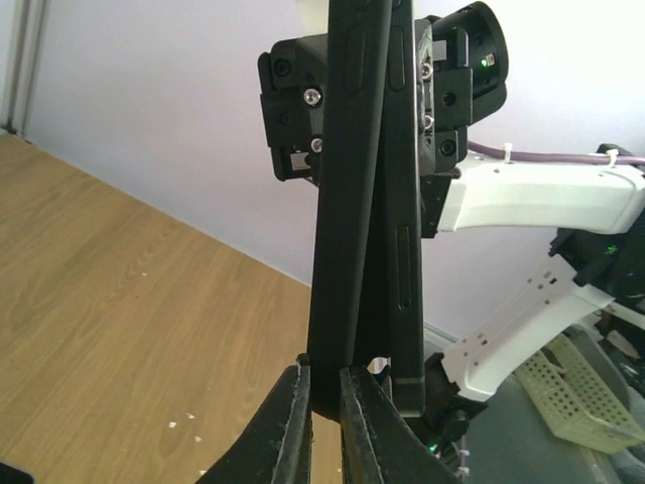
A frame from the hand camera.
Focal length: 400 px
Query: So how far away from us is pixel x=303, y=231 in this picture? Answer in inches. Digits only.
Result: 29.5
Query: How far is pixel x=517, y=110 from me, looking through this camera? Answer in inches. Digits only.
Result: 24.4
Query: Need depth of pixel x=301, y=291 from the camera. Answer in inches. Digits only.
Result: 28.5
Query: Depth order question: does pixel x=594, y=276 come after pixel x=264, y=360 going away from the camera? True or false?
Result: False
